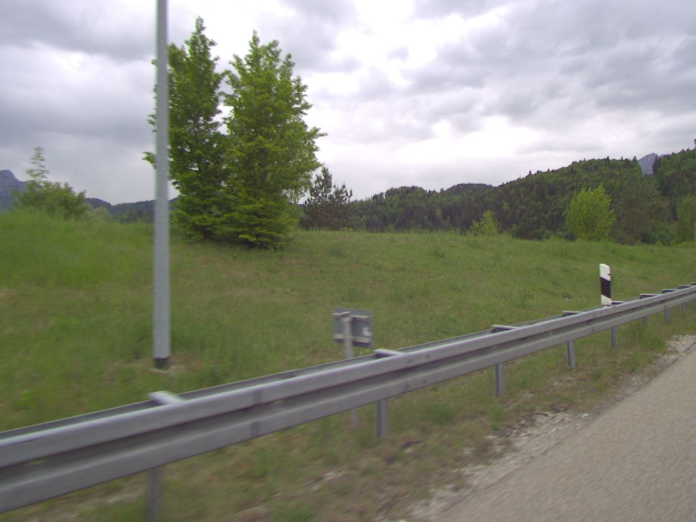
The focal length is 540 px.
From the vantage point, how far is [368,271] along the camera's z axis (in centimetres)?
1485

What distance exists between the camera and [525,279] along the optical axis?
17.8 meters

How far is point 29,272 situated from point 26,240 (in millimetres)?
2274

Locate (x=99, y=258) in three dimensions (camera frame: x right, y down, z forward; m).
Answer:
(-5.22, -0.06, 11.56)

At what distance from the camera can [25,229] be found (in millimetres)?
13001

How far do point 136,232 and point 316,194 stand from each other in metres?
15.6

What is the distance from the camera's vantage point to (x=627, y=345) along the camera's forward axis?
28.6 ft

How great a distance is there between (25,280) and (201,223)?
5.47 meters

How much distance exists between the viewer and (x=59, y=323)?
24.0ft

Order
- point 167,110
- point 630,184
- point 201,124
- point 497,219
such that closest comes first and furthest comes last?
point 167,110 < point 201,124 < point 497,219 < point 630,184

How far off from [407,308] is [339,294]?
5.06 ft

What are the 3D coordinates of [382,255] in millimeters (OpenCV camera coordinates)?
(1112, -159, 17062)

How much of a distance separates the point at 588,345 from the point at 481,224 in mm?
25875

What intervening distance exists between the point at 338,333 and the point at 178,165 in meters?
8.27

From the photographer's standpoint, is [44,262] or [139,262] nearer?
[44,262]

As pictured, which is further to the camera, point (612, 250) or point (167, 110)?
point (612, 250)

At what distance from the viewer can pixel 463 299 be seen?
44.5 feet

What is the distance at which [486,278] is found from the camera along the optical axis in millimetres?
17077

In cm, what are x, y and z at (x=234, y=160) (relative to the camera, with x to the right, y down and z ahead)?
(-336, -286, 1606)

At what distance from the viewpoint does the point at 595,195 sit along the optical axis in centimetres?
5356

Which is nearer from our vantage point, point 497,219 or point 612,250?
point 612,250

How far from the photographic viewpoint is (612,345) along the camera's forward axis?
882 cm

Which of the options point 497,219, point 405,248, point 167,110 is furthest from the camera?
point 497,219
